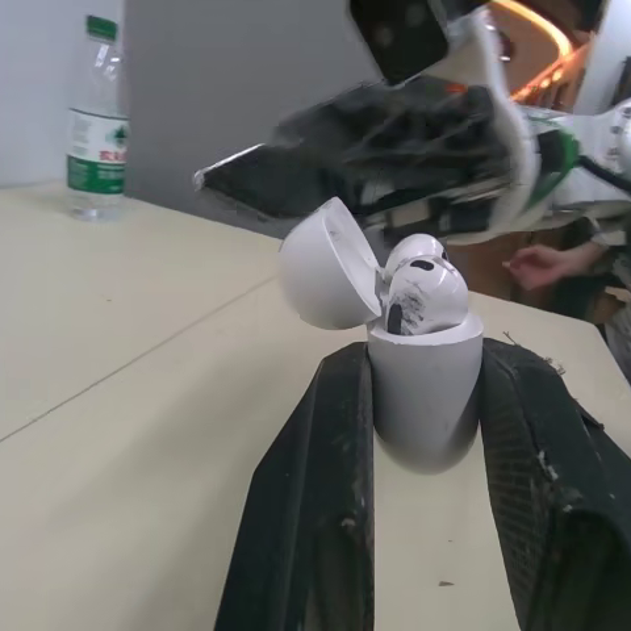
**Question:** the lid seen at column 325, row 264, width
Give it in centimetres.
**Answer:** 1.8 cm.

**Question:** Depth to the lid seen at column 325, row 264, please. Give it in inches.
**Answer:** 3.3 in.

